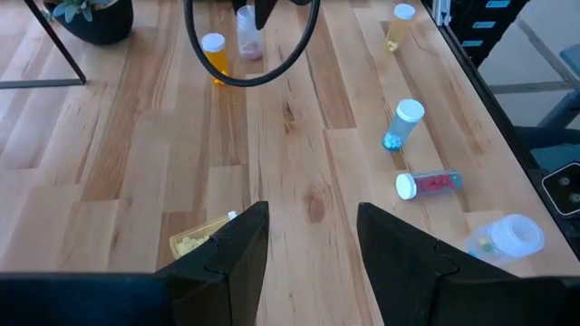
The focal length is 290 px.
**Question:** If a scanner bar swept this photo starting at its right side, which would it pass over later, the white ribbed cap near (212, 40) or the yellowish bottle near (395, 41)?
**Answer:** the white ribbed cap

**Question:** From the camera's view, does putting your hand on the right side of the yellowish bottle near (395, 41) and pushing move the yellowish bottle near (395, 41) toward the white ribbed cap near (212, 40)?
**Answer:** yes

